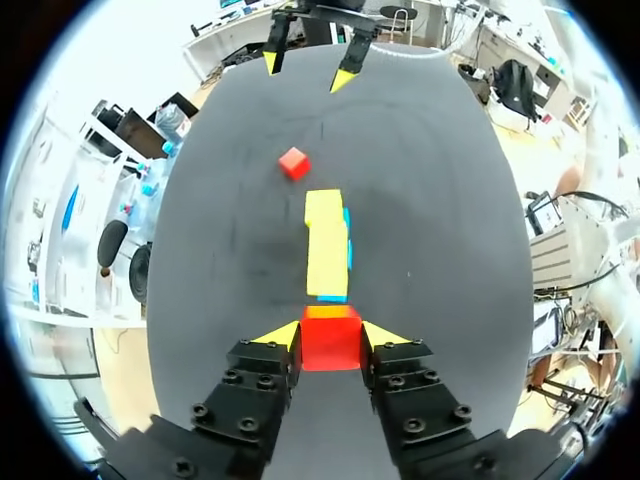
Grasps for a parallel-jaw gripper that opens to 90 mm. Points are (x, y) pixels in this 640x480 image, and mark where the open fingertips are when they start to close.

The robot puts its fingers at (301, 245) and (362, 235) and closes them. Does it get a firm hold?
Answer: Yes

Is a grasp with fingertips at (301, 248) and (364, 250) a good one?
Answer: Yes

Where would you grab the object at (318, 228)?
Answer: [[303, 250], [360, 245]]

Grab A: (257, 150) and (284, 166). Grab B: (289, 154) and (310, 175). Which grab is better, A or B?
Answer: B

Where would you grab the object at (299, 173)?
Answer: [[275, 184], [314, 151]]

